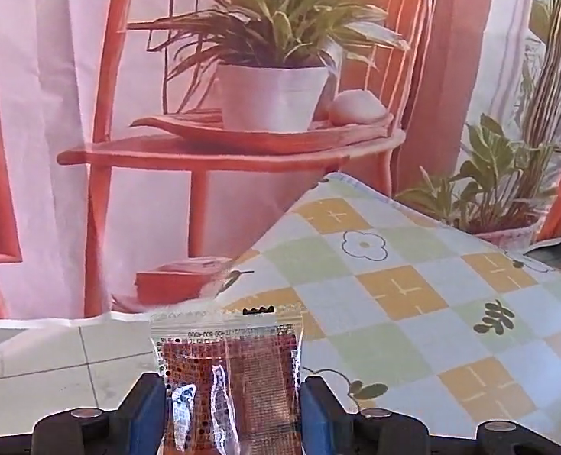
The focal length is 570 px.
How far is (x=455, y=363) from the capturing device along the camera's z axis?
364mm

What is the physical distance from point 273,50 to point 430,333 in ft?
1.377

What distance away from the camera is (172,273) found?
31.59 inches

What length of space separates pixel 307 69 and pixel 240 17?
11.5cm

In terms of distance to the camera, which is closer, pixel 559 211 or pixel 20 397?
pixel 20 397

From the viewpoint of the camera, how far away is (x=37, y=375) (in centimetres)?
92.8

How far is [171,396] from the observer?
0.139m

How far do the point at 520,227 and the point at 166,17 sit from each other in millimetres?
785

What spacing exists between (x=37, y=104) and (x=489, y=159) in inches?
27.98

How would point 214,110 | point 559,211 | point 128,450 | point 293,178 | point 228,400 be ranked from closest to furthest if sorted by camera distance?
point 128,450, point 228,400, point 214,110, point 293,178, point 559,211

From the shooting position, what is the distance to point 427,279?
440mm

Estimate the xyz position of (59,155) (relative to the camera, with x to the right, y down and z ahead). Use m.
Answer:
(-0.260, -0.087, 0.637)

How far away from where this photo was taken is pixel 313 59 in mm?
697

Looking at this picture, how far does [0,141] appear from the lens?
1.951 ft

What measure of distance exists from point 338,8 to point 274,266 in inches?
15.29

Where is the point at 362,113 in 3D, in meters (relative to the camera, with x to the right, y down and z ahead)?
(0.114, -0.157, 0.770)

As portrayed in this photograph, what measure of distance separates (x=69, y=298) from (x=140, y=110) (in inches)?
11.28

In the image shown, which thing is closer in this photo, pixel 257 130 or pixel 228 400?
pixel 228 400

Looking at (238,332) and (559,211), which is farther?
(559,211)

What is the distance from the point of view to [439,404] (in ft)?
1.088

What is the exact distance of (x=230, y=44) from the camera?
0.647m

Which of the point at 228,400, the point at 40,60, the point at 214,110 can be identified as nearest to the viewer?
the point at 228,400

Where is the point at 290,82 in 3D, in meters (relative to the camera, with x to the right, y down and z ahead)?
(0.013, -0.182, 0.700)
